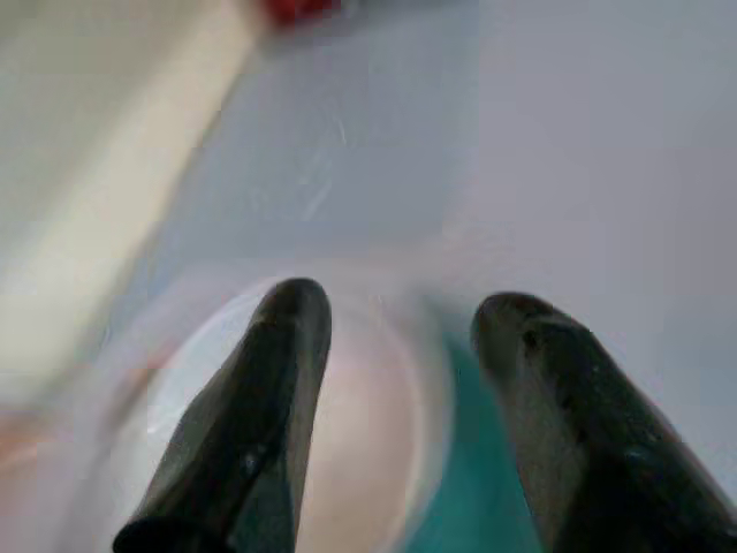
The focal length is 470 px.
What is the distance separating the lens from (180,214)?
48.4cm

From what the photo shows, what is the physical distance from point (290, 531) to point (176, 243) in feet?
1.40

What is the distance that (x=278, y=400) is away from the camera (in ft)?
0.20

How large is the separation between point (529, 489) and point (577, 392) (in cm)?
2.2

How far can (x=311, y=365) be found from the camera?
0.08m

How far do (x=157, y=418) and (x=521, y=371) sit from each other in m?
0.30

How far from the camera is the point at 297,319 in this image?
0.08m

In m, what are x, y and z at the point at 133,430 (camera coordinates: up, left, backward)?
(-0.108, 0.159, -0.317)

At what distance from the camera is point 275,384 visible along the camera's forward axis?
63 millimetres

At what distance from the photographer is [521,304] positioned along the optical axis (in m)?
0.09

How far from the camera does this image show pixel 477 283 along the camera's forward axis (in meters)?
0.27

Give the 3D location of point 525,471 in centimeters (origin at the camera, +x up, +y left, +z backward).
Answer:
(-3.3, -2.6, -7.7)

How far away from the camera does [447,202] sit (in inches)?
12.88

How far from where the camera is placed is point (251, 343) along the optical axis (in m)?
0.07

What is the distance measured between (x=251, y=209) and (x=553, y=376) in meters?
0.40

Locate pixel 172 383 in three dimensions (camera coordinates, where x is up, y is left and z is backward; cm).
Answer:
(-7.7, 13.5, -32.5)
